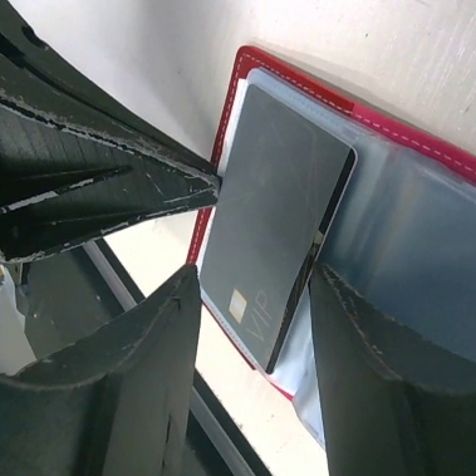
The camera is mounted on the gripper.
gripper tip distance to the thin credit card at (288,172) ... 1.3 inches
